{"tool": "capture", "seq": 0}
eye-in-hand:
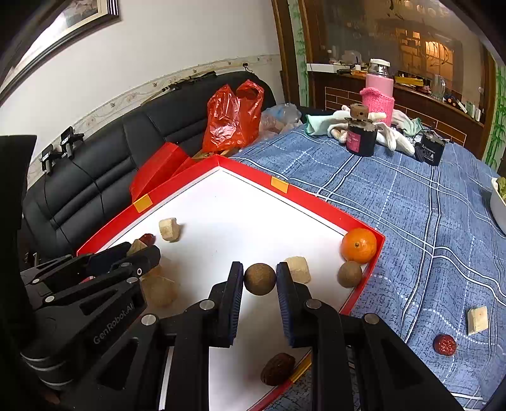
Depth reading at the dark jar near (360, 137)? roughly 11.1 in
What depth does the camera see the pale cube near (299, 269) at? roughly 5.7 in
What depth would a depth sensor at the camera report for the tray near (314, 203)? roughly 8.1 in
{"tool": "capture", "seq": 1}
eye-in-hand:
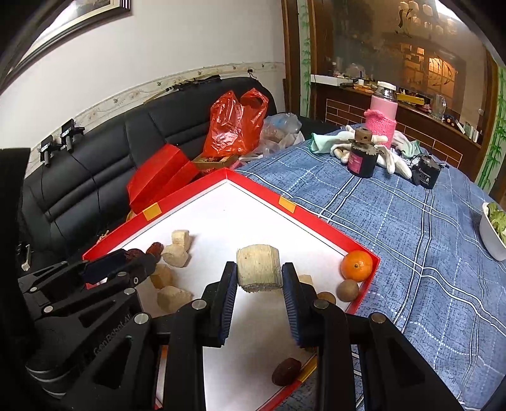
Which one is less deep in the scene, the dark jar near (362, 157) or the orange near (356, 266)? the orange
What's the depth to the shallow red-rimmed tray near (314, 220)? roughly 8.9 in
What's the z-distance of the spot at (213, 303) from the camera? roughly 3.1 in
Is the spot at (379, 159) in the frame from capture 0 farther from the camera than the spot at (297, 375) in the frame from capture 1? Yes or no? yes
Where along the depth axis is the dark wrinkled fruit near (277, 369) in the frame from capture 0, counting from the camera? roughly 4.0 in
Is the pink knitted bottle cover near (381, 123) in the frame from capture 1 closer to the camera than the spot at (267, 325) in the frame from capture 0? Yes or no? no
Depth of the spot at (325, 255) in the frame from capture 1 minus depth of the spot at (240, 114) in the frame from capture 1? roughly -21.3 in
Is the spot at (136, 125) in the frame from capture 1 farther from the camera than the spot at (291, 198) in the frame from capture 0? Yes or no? yes
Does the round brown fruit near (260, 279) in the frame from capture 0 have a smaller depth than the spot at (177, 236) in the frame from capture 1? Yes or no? yes
